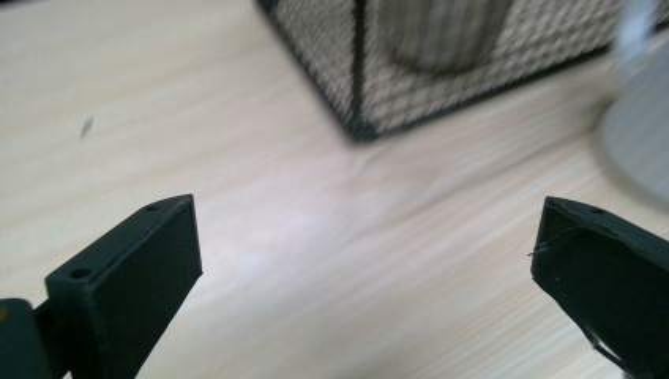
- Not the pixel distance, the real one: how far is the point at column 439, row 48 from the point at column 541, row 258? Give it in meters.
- 0.191 meters
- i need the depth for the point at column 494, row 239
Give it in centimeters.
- 17.8 centimeters
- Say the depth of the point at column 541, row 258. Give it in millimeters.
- 80 millimeters
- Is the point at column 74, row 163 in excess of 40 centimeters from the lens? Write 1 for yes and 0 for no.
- 0
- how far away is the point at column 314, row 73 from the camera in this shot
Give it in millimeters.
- 256 millimeters
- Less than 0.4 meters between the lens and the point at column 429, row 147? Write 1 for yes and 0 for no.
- 1
